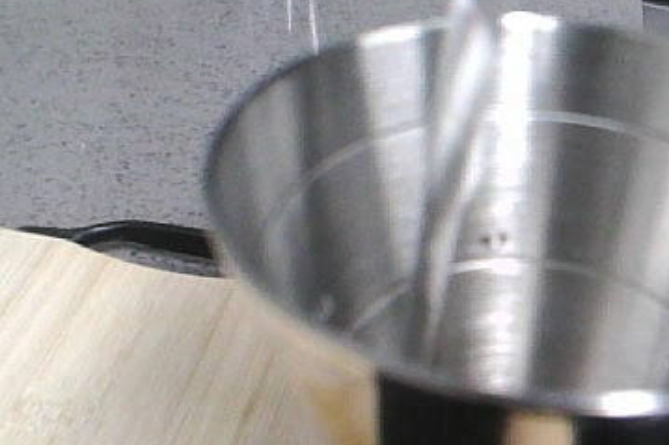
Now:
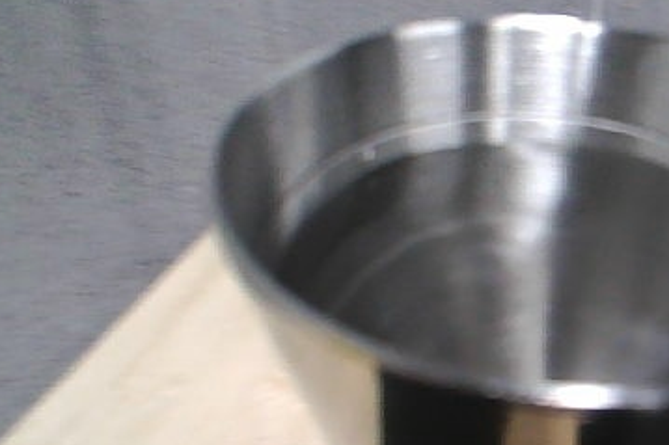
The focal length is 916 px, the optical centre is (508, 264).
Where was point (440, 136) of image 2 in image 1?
moved
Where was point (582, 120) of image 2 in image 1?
moved
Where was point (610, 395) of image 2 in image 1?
moved
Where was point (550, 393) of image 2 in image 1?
moved
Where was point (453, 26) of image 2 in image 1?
moved
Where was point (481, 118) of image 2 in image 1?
moved
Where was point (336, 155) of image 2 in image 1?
moved
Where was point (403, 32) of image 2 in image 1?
moved
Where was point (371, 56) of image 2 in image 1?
moved
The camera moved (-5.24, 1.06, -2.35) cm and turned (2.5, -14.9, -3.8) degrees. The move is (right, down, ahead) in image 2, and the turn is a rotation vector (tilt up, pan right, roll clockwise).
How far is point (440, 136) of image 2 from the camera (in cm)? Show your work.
Same point in image 1: it moved, so can't triangulate
Depth by eye: about 10.3 cm
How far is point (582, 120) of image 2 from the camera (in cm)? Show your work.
Same point in image 1: it moved, so can't triangulate
Depth by eye: about 10.5 cm
